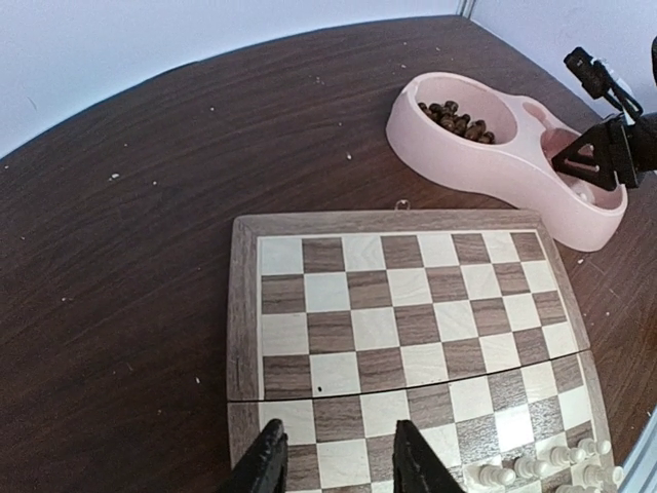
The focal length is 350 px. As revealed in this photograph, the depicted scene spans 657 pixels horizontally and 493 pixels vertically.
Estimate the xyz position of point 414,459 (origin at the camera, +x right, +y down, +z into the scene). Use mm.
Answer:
(18, 47, 70)

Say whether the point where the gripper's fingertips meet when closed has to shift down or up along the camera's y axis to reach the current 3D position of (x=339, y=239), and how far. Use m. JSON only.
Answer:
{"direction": "up", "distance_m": 0.066}

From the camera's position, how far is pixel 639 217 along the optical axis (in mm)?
359

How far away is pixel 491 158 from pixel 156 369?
13.63 inches

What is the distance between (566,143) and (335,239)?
12.90 inches

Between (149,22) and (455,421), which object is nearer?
(455,421)

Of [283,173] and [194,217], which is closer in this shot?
[194,217]

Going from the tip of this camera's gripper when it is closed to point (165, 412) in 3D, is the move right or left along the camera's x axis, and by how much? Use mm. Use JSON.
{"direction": "left", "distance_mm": 125}

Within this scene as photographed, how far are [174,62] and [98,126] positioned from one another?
0.161m

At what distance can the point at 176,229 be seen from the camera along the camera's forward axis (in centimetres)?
28.6

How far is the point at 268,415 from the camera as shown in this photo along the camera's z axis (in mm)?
198

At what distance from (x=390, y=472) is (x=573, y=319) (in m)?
0.197

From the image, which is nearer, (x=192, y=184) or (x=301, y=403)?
(x=301, y=403)

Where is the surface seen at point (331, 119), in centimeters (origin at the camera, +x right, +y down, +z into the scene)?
(-0.7, -15.6, 37.3)

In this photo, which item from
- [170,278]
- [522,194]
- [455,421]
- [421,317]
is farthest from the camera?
[522,194]

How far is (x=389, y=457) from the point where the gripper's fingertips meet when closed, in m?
0.125

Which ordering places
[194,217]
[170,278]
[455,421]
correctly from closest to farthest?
[455,421] < [170,278] < [194,217]

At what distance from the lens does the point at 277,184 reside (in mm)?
319

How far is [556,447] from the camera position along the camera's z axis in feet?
0.637

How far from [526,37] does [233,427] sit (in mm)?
847

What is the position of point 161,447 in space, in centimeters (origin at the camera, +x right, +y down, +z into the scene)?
(-12.5, 13.5, 19.9)

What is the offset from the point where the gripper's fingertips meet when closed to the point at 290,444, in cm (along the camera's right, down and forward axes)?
(-3.0, 6.2, 9.7)

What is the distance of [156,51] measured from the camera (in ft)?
1.305

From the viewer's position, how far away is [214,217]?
0.969ft

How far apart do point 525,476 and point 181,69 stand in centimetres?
59.9

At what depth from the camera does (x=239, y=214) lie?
0.982 feet

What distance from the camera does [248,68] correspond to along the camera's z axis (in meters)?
0.421
